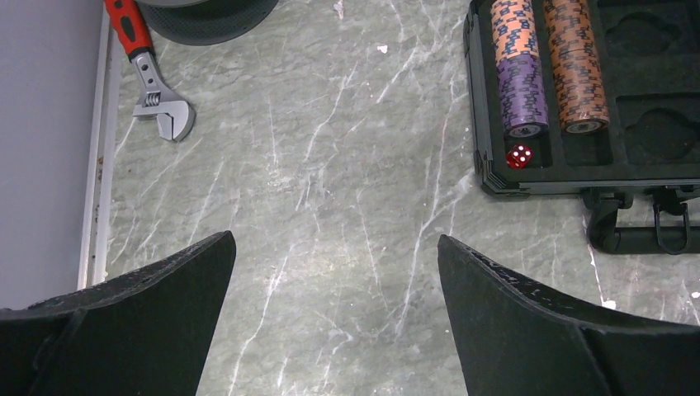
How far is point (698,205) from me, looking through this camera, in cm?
34.3 cm
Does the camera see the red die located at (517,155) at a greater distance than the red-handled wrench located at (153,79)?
no
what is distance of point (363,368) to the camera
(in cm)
34.0 cm
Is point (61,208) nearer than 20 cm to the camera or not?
no
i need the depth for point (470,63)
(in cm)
37.5 cm
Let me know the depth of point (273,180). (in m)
0.389 m
